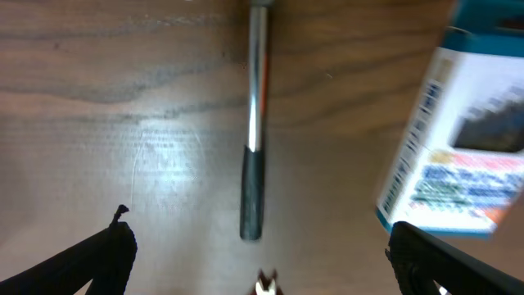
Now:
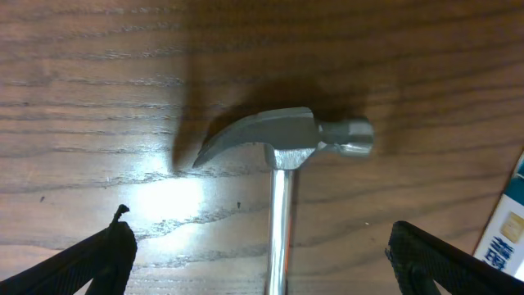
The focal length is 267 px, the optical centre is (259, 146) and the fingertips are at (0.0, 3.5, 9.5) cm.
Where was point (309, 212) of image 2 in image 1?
[282, 62]
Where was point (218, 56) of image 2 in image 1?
out of view
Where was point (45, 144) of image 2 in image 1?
out of view
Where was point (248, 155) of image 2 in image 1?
[230, 3]
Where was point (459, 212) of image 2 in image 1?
[402, 66]
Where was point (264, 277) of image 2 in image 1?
[244, 129]
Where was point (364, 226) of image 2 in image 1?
[327, 78]
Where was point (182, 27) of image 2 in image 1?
out of view
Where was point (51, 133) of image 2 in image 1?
out of view
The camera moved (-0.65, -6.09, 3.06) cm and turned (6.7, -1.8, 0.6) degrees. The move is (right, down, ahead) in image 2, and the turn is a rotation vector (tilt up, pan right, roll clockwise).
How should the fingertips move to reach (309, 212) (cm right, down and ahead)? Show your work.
Same point in image 1: (282, 62)
Lens distortion: small
With the camera's turn undone = (282, 62) rotated by (-6.7, 1.8, -0.6) degrees = (289, 95)
Shift in y = 95 − 212 = -117 px
Pixels from centre = 95 − 146 = -51 px
Depth = (focal length × move down − pixels from centre × move ahead) / shift = (267 × (-6.09) − (-51) × 3.06) / (-117) = (-1626.03 − (-156.06)) / (-117) = -1469.97 / (-117) = 12.6 cm
Right of the camera = (x − centre x) × depth / focal length = (309 − 259) × 12.6 / 267 = 2.4 cm
Down from the camera = (y − centre y) × depth / focal length = (212 − 146) × 12.6 / 267 = 3.1 cm
Offset = (right, down, depth) − fingertips = (2.4, 3.1, 12.6) − (0.0, 3.5, 9.5) = (2.4, -0.4, 3.1) cm
Is that point where the fingertips would close? no
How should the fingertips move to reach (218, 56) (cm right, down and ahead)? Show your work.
Same point in image 1: out of view, so can't triangulate
Estimated depth ≈ 10.0 cm
Right of the camera = (x − centre x) × depth / focal length = (218 − 259) × 10.0 / 267 = -1.5 cm
Down from the camera = (y − centre y) × depth / focal length = (56 − 146) × 10.0 / 267 = -3.4 cm
Offset = (right, down, depth) − fingertips = (-1.5, -3.4, 10.0) − (0.0, 3.5, 9.5) = (-1.5, -6.9, 0.5) cm
Is that point where the fingertips would close? no
